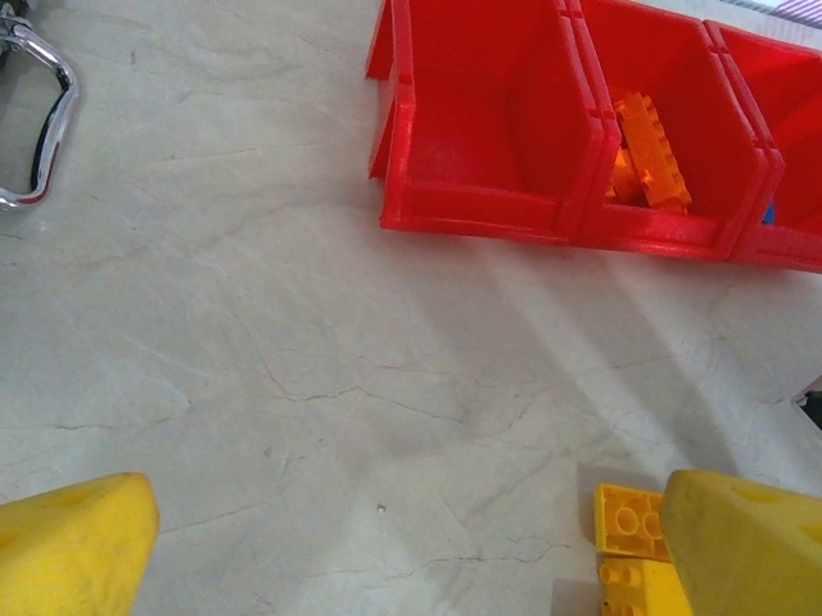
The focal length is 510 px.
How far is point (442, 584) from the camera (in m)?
0.24
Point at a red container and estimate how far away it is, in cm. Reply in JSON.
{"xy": [497, 140], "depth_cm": 36.4}
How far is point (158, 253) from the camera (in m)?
0.27
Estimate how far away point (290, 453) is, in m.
0.24
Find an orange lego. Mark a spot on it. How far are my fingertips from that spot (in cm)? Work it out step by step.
Where the fingertips would meet: pixel (407, 500), depth ≈ 9.3 cm
Orange lego: pixel (629, 531), depth ≈ 24.9 cm
Forward = object depth - fingertip depth = 24.9 - 9.3 = 15.6 cm
Right of the fingertips ≈ 11.2 cm
Down from the fingertips ≈ 7.6 cm
Total distance = √(forward² + right² + down²) = √(15.6² + 11.2² + 7.6²) = 20.7 cm
